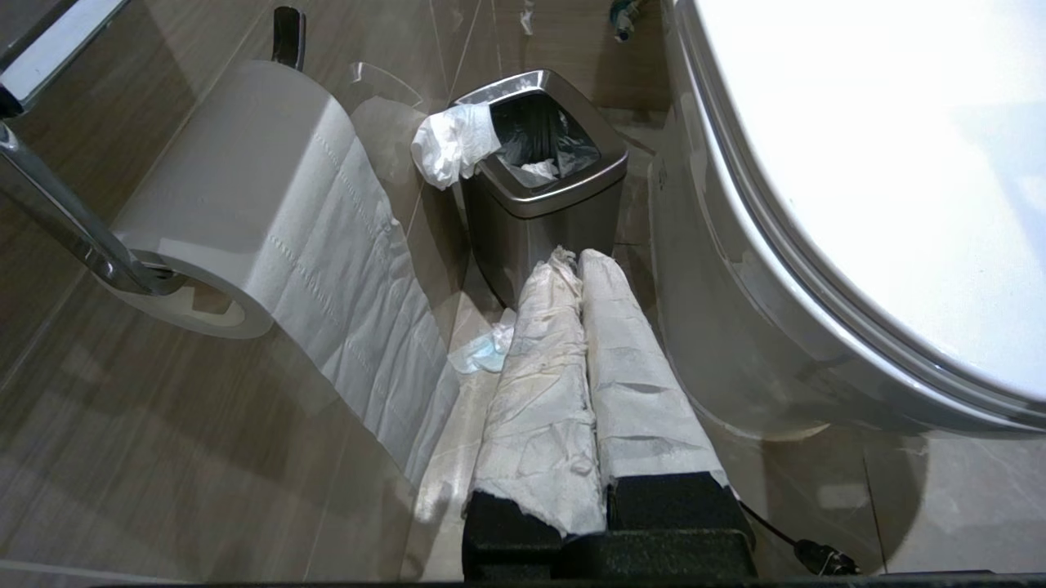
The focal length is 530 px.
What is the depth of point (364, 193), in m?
0.24
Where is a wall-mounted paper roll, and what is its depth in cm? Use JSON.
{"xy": [259, 213], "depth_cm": 18.5}
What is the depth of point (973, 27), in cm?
48.0
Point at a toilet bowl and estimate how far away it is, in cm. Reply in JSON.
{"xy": [847, 168], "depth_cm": 39.8}
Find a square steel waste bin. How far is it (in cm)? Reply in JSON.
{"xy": [528, 217], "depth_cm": 63.9}
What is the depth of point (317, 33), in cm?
37.8
